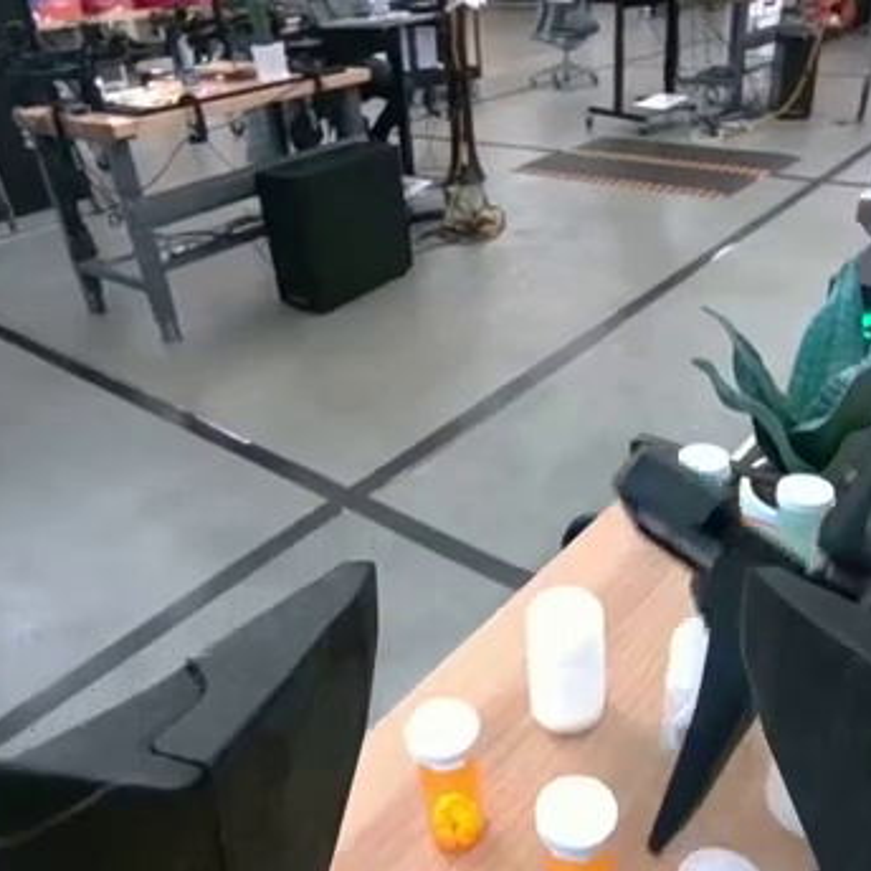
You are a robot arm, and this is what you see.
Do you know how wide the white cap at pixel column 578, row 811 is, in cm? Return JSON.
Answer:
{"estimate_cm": 2.6}
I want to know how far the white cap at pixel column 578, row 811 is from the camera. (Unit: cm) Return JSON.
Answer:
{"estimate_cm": 26.3}
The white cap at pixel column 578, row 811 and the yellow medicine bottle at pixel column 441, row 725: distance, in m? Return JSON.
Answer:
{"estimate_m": 0.059}
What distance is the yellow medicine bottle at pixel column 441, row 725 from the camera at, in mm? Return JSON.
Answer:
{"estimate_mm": 295}
